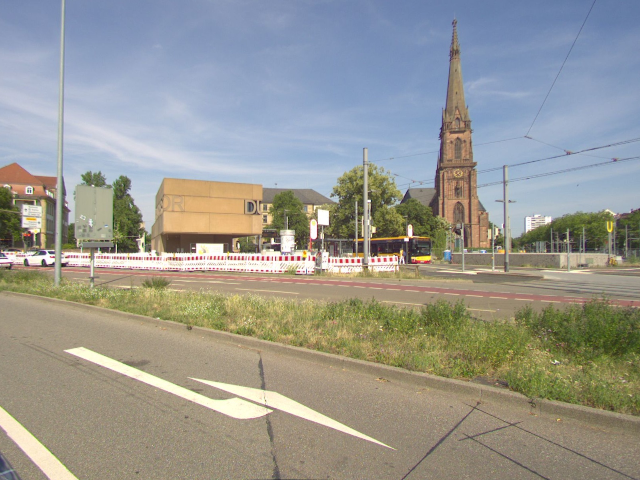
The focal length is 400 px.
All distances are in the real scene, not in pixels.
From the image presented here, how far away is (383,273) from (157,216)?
94.3 ft

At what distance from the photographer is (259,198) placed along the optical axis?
38.0 meters

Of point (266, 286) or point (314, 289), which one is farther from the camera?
point (266, 286)

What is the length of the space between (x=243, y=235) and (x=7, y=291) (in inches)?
989

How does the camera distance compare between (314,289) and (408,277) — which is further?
(408,277)

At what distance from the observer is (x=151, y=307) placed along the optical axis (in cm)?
873

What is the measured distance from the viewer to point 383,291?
14591 mm

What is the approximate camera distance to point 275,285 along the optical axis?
16.8 meters

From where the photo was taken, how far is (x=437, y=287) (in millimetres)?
16313

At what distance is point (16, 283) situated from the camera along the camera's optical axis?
13.3m

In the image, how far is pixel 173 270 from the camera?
28.0 metres

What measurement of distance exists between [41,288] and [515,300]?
50.2ft

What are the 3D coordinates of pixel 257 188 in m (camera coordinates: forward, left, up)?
(37.87, 6.06, 4.83)

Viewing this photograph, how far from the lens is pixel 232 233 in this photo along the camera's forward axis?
3672 centimetres

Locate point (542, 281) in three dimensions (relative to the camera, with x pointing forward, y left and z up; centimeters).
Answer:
(2219, -1177, -211)

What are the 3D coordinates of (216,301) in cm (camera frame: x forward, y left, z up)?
(936, 249, -143)

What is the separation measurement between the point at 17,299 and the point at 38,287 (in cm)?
204

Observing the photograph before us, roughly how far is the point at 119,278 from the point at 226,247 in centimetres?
1881

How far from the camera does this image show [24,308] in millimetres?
9389

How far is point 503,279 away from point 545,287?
577 centimetres

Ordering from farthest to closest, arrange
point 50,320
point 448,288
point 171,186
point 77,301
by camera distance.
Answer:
point 171,186, point 448,288, point 77,301, point 50,320

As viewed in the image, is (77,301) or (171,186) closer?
(77,301)

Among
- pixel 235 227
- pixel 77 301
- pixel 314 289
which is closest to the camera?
pixel 77 301
